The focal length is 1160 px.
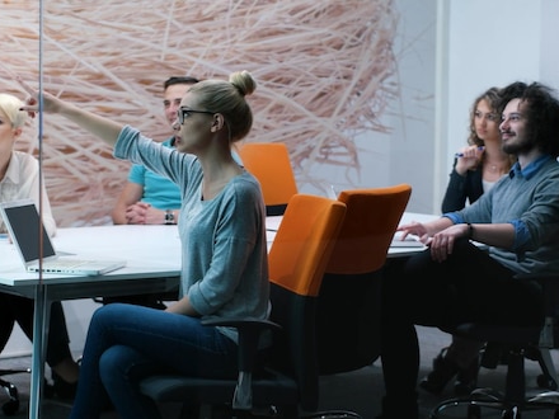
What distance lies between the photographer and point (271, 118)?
3372 millimetres

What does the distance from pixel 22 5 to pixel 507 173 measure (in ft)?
6.03

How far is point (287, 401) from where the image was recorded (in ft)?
11.3

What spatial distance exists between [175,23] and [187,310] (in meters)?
0.84

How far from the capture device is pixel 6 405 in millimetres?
3718

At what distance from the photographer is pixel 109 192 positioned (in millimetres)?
3476

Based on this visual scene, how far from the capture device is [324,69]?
344 centimetres

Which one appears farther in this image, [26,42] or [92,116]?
[26,42]

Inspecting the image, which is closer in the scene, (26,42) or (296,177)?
(296,177)

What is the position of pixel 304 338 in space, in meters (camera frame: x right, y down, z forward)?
(0.07, 0.38, 3.44)

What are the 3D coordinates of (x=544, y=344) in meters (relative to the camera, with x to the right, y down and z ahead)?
(0.90, 0.46, 3.96)

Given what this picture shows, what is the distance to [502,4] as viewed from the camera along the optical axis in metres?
3.84

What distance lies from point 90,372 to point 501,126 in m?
1.47

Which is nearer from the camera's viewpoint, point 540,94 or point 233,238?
point 233,238

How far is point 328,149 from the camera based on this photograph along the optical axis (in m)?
3.46

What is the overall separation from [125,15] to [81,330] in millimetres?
937

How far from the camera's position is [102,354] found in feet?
10.9

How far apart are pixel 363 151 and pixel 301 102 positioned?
0.81 ft

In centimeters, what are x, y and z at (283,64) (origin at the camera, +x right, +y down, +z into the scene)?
(1, -43, 340)

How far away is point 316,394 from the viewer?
3.50 m

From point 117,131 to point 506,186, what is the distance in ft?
3.96
